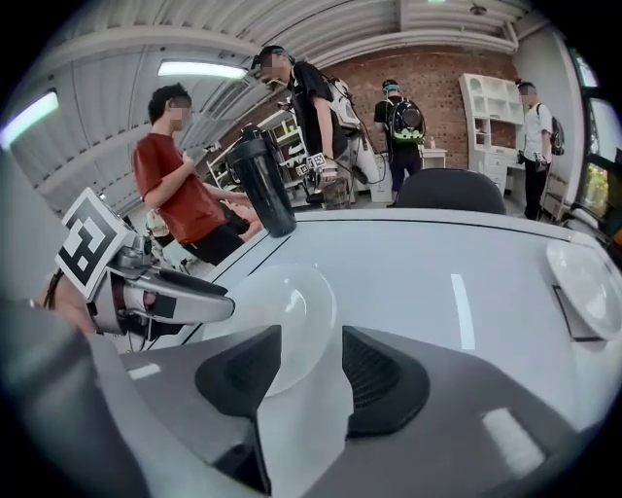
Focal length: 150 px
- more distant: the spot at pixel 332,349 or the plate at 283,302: The plate at 283,302
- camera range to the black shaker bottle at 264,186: 0.244 metres
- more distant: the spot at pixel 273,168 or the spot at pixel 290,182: The spot at pixel 290,182
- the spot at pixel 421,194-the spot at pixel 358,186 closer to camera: The spot at pixel 421,194
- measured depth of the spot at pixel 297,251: 0.246 metres
